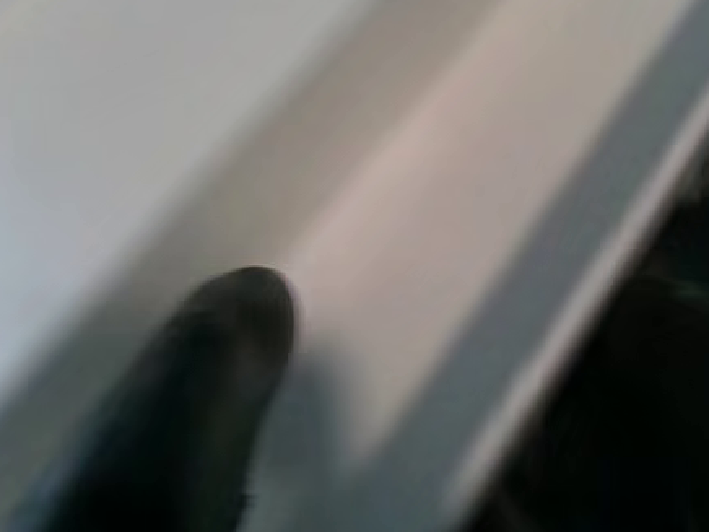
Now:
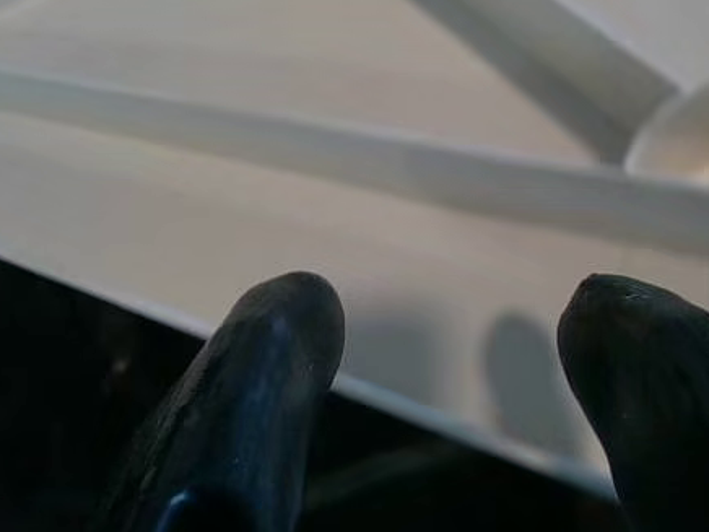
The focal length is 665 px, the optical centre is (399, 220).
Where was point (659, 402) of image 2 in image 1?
on the gripper
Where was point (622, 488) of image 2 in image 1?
on the gripper
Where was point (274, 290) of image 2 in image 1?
on the gripper
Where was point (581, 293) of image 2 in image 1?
on the gripper
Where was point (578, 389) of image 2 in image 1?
on the gripper
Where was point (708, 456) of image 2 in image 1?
on the gripper
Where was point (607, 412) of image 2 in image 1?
on the gripper
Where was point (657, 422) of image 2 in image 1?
on the gripper
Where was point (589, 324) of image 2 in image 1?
on the gripper
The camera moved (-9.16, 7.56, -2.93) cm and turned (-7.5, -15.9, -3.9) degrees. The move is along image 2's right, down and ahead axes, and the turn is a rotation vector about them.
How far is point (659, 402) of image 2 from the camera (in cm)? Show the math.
In image 1: it moves with the camera, so can't triangulate
Depth by eye ≈ 7.4 cm
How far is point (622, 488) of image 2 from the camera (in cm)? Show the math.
In image 1: it moves with the camera, so can't triangulate
Depth by eye ≈ 8.6 cm
